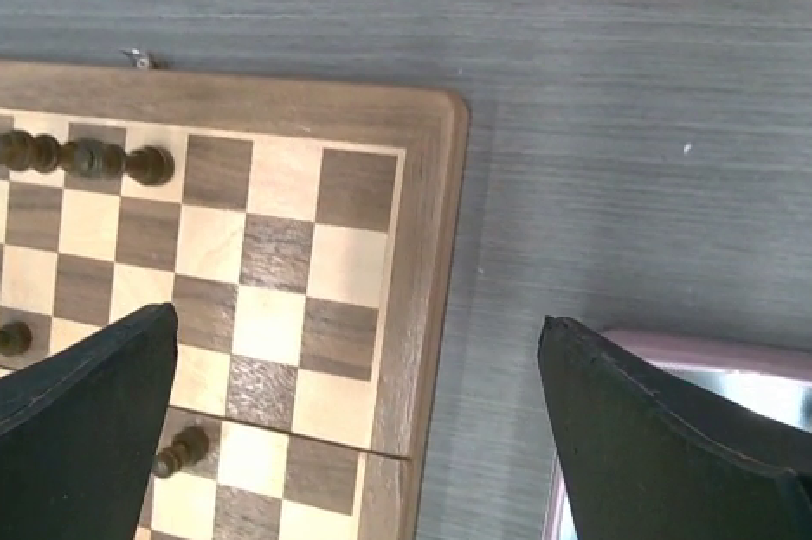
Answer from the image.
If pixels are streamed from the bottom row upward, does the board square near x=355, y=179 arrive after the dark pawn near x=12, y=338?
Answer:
yes
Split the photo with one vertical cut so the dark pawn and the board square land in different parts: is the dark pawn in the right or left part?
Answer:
left
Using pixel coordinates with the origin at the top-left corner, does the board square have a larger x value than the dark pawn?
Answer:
yes
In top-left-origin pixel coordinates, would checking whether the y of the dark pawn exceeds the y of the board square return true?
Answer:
yes
